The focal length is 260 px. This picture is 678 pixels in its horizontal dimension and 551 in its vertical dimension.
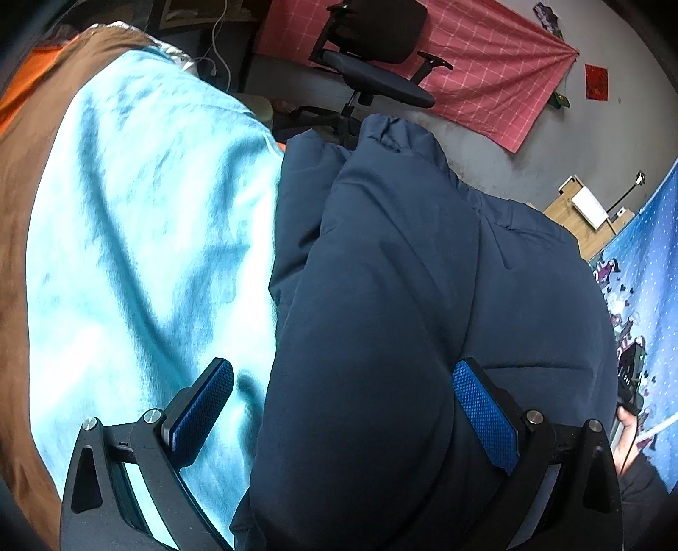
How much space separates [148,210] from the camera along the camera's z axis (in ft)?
0.438

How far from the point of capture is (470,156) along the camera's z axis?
155.1 centimetres

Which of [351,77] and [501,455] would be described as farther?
[351,77]

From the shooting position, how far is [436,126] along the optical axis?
1.389 meters

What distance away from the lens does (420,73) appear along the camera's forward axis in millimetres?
914

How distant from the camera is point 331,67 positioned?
732mm

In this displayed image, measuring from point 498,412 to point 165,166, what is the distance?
0.778ft

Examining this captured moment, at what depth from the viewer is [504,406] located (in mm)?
72

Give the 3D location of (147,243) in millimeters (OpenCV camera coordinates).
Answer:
(-122, -27, 129)

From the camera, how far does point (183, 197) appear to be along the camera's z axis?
0.476ft

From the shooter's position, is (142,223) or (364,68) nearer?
(142,223)

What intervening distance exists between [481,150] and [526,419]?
2.005m

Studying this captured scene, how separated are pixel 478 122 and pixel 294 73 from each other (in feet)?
3.951

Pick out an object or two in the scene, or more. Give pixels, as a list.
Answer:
- red checked cloth [487,76]
- office chair [376,55]
- navy padded jacket [402,305]

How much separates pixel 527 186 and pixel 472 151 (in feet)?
2.219

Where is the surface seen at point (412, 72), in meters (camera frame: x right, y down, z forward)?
(0.372, -1.130, 0.989)

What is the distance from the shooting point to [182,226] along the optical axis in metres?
0.140
